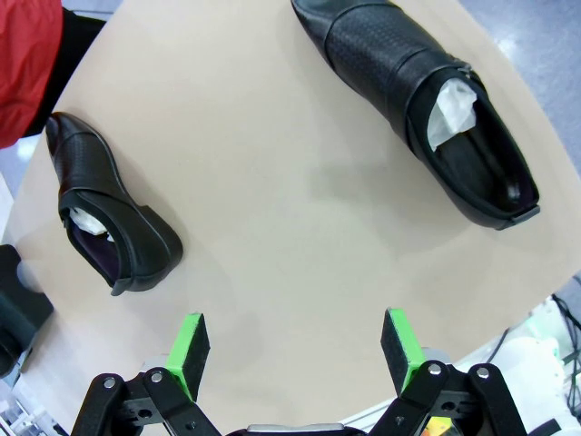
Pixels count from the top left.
A straight line from the surface at (408,235) to the surface at (487,371) would be 23.2cm long.
From the viewpoint, the surface at (206,276) is farther than the surface at (408,235) by approximately 6.6cm.
Along the camera's viewing axis, the surface at (307,361) is 36.7cm out.
From the lens, the surface at (289,232) is about 33.1cm away.
The depth at the surface at (422,355) is 9.6cm.
The camera is separated from the surface at (487,371) by 8.0cm.
